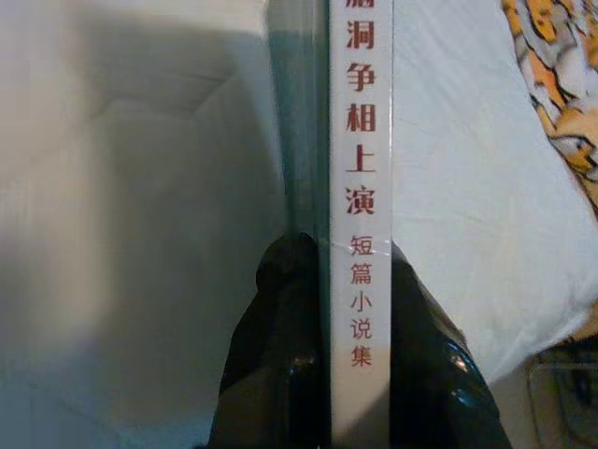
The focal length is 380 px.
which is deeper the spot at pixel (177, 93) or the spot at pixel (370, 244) The spot at pixel (177, 93).
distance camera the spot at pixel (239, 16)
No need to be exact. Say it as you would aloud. Twenty centimetres.
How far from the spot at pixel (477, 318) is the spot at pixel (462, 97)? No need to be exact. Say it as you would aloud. Twenty-one centimetres.
